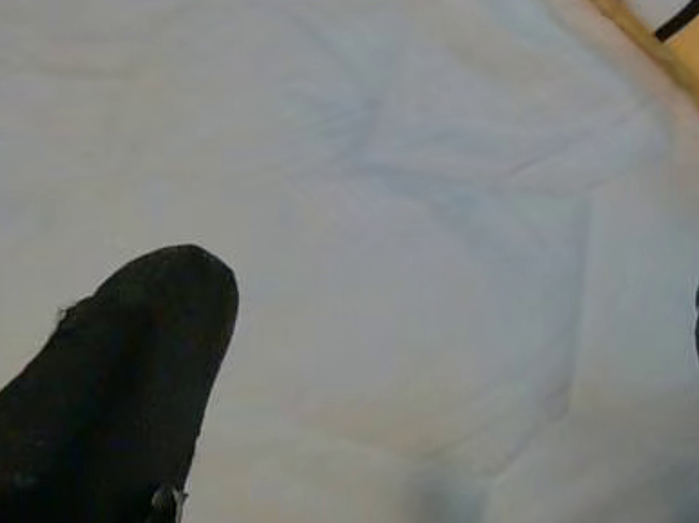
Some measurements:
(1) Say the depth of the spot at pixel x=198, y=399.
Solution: It's roughly 9.3 cm from the lens.
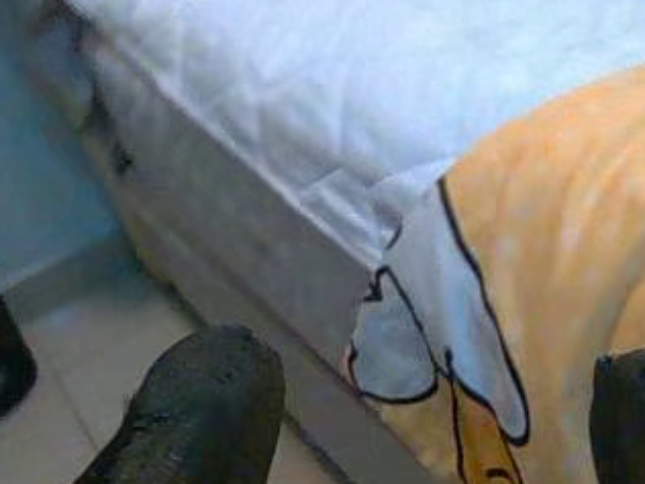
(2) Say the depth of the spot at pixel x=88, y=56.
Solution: It's roughly 119.6 cm from the lens.
